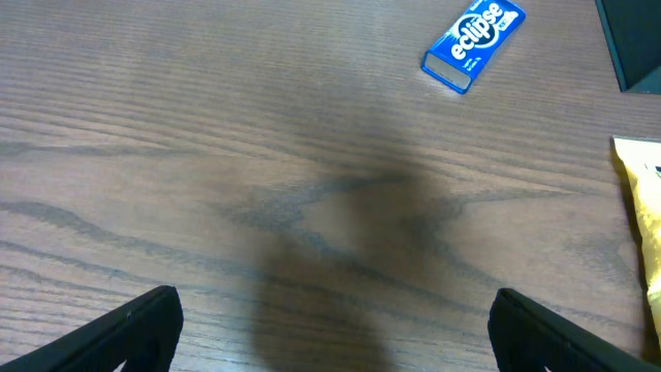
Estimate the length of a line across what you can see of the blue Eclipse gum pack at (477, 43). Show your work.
True span ≈ 3.4 cm
Opposite edges: (454, 24), (492, 55)
Span in the image = √((492 − 454)² + (55 − 24)²) = 49 px
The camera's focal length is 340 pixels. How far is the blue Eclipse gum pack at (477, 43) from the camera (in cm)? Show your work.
Depth = focal length × true span ÷ span in the image = 340 × 3.4 ÷ 49 = 23.6 cm
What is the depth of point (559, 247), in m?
0.201
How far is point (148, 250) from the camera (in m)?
0.201
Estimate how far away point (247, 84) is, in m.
0.245
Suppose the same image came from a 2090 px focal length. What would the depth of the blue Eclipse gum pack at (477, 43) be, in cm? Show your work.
Depth = focal length × true span ÷ span in the image = 2090 × 3.4 ÷ 49 = 145.0 cm
